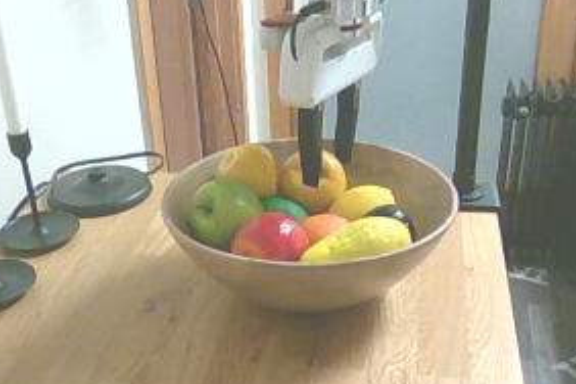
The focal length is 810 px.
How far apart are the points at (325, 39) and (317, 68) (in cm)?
3.0
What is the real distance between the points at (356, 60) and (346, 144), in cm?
10.4
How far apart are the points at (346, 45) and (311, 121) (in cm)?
9.1
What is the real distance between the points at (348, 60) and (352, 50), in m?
0.014
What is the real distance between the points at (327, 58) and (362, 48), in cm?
9.4
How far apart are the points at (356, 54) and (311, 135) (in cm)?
10.9
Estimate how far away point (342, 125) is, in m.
0.935
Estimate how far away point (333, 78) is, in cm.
83.5
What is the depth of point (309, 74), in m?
0.781
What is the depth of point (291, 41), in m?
0.770
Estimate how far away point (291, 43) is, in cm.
77.1
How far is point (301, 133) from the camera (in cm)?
85.6
